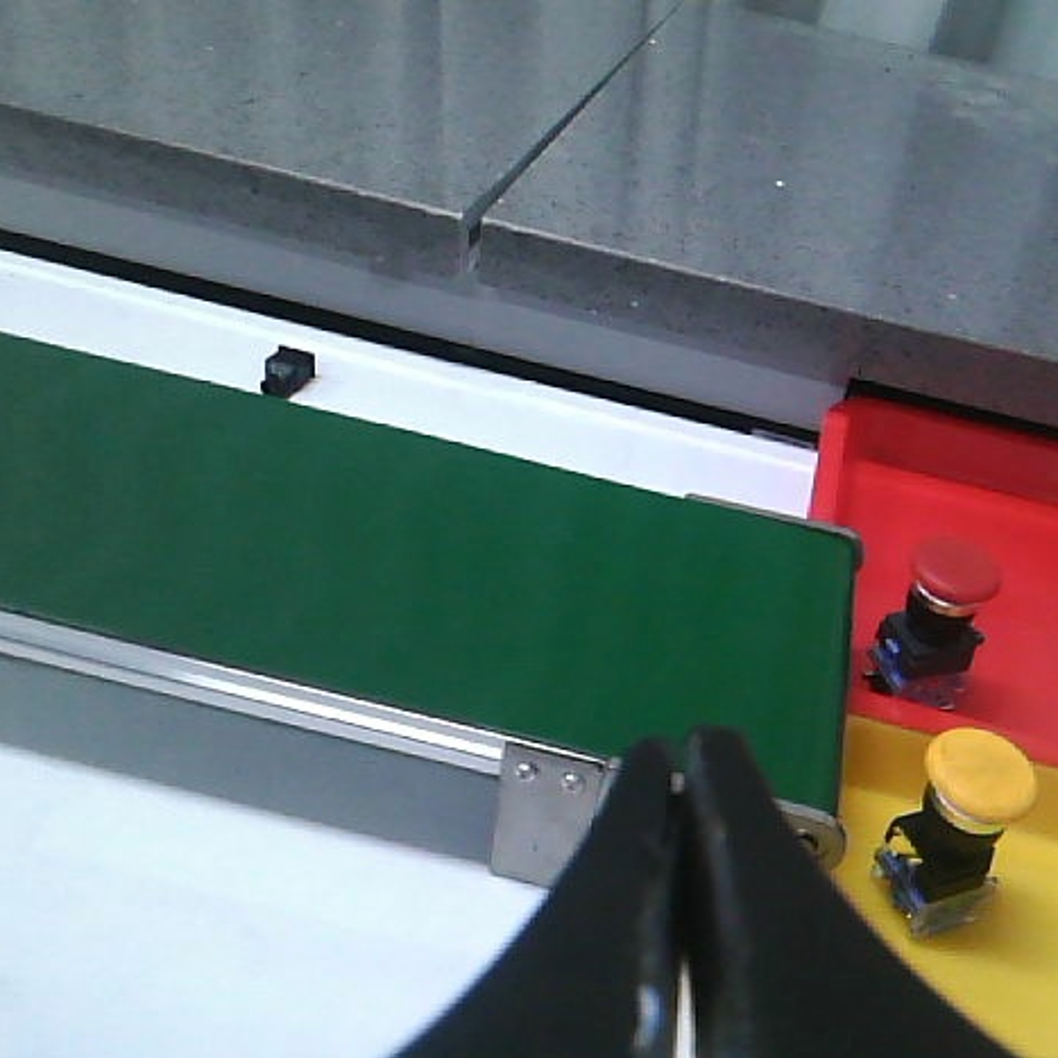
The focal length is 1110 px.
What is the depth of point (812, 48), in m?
0.991
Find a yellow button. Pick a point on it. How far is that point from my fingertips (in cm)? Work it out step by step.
Where the fingertips would meet: pixel (706, 823), depth ≈ 11.7 cm
Yellow button: pixel (979, 771), depth ≈ 37.4 cm
Forward = object depth − fingertip depth = 37.4 − 11.7 = 25.7 cm
Right of the fingertips ≈ 9.8 cm
Down from the fingertips ≈ 5.3 cm
Distance = √(forward² + right² + down²) = √(25.7² + 9.8² + 5.3²) = 28.0 cm
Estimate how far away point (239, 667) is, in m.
0.367
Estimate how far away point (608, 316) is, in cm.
63.2
